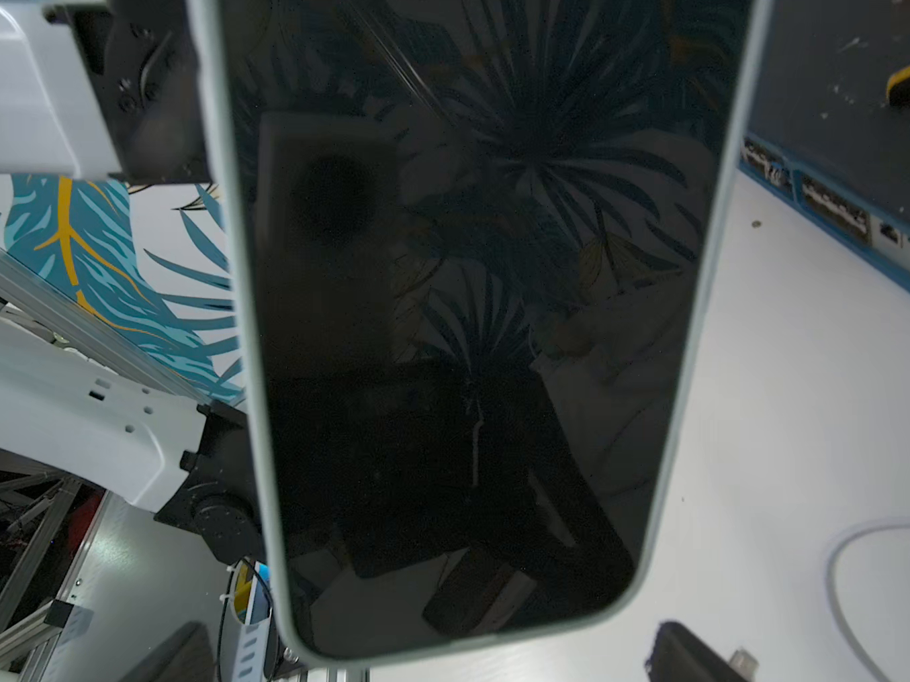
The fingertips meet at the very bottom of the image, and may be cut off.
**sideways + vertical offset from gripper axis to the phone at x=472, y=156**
right: 0.5 centimeters, up: 8.7 centimeters

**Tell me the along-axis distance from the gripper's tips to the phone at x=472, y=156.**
0.6 centimeters

